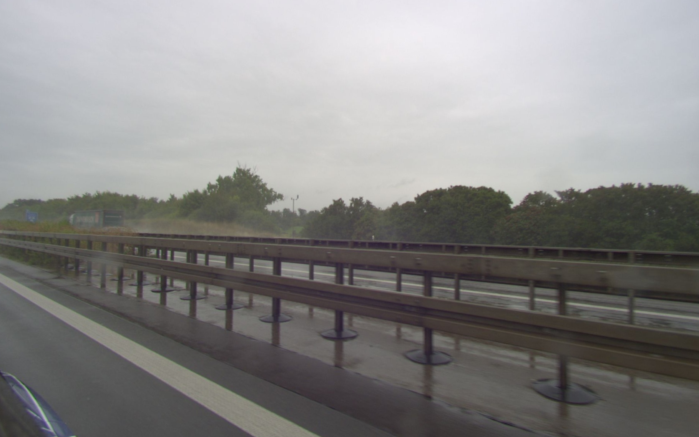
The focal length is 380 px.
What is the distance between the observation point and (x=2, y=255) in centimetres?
1930

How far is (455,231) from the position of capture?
28832 mm

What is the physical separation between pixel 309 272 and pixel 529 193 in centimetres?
2074

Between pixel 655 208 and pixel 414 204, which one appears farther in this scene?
pixel 414 204

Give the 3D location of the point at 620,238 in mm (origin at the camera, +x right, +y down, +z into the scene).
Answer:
(15746, 1106, 22721)

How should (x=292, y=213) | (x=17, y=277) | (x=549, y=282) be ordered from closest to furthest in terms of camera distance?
1. (x=549, y=282)
2. (x=17, y=277)
3. (x=292, y=213)

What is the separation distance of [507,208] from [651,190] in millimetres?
8557

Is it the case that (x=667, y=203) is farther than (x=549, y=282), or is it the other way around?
(x=667, y=203)

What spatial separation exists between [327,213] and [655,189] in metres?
25.6

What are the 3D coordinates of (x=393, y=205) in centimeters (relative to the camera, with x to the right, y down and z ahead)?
(388, -117, 3427)

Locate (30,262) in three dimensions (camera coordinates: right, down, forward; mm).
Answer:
(-12023, 1623, 14210)

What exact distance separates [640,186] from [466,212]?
408 inches

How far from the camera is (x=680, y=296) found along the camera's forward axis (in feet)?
9.03

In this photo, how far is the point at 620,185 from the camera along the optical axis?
22957 millimetres

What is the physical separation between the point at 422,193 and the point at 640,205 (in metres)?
15.2

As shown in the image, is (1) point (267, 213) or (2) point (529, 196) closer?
(2) point (529, 196)

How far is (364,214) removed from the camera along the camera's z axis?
3577 centimetres

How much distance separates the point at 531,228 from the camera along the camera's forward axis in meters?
25.0

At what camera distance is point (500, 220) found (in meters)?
27.9

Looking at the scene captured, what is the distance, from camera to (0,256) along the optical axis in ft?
60.7

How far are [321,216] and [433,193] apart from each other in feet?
39.4

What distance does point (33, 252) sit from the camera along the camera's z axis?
15639mm

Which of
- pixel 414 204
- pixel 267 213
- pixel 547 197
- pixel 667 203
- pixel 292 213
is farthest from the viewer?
pixel 267 213
